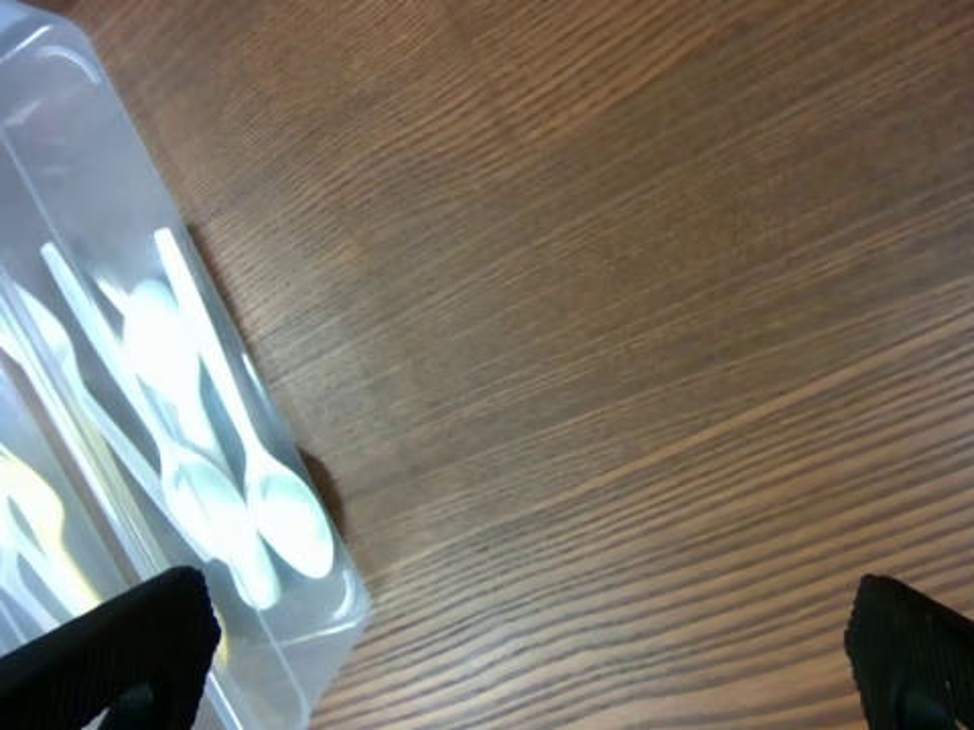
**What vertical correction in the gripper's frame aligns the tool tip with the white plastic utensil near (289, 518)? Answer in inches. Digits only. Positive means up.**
-4.6

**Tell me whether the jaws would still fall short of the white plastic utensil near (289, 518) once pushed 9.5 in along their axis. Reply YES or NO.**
NO

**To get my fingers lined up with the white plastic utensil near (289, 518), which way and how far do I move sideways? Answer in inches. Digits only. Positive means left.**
4.4

